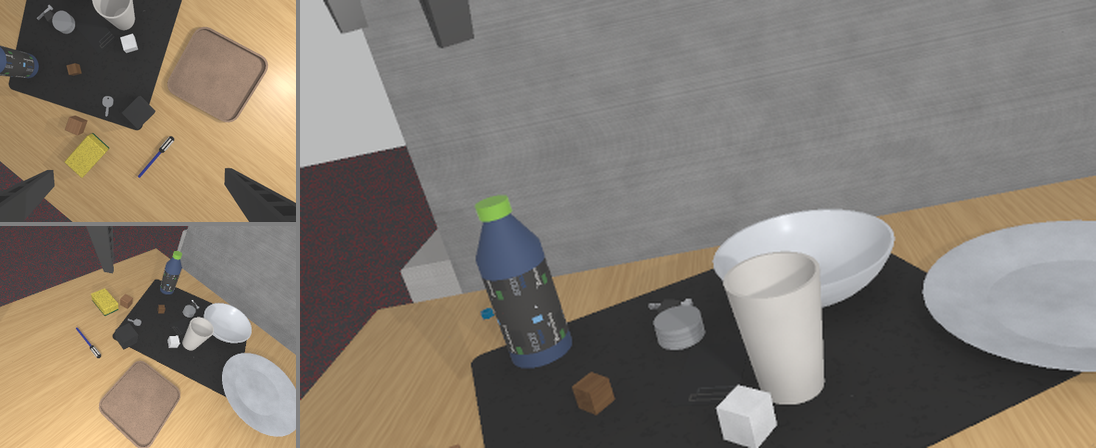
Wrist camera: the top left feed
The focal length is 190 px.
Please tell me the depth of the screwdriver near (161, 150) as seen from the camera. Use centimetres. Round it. 44 centimetres
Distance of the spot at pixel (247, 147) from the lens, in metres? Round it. 0.44 metres
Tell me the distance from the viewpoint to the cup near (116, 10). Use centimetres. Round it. 43 centimetres
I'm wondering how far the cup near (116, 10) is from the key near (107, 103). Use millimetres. 213 millimetres
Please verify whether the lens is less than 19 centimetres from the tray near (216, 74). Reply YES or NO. NO
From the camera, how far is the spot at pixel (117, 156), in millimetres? 471 millimetres
